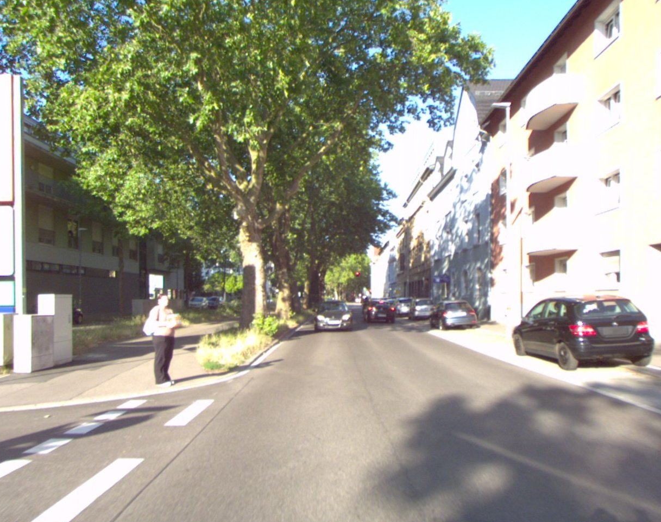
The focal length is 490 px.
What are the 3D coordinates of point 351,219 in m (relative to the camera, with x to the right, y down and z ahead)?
(1.74, -3.51, 43.73)

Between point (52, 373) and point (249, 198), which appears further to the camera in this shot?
point (249, 198)

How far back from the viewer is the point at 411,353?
14.7 m

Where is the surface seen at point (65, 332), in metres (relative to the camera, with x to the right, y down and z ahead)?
(-5.84, 1.60, 10.69)

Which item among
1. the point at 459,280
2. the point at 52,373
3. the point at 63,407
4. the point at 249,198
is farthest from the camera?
the point at 459,280

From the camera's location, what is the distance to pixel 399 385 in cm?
924

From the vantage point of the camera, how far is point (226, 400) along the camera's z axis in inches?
318

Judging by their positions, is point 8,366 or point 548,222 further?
point 548,222

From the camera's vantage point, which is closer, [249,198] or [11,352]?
[11,352]

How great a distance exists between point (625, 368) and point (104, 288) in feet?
137

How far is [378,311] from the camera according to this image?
30.1 m

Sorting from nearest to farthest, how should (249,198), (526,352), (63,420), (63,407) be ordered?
1. (63,420)
2. (63,407)
3. (526,352)
4. (249,198)

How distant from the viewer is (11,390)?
330 inches

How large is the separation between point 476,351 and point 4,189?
43.6 feet

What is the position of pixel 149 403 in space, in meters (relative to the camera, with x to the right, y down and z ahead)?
(-3.01, 2.37, 7.98)

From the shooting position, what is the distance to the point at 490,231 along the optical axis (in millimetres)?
30165

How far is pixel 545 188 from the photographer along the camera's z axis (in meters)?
20.8

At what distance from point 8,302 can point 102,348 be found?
14.8 feet

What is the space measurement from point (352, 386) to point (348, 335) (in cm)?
1207

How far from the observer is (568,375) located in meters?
10.5

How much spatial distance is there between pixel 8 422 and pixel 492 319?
26844 millimetres

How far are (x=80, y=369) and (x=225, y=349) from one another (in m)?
4.21

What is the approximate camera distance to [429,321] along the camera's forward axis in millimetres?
31282
